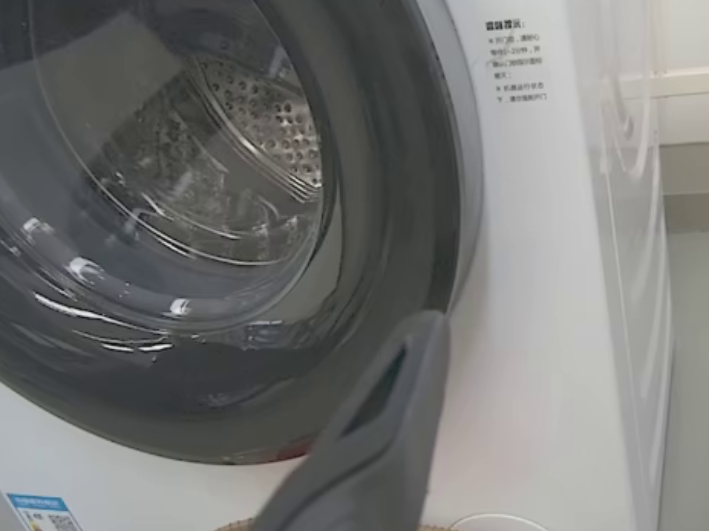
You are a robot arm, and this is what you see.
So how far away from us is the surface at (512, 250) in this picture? About 44.4 cm from the camera.
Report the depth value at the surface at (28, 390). Its depth is about 62.2 cm.
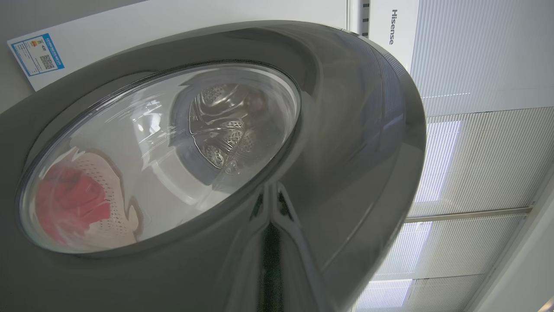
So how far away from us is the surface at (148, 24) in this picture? About 35.4 cm from the camera.
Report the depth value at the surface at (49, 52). Its depth is about 39.1 cm.
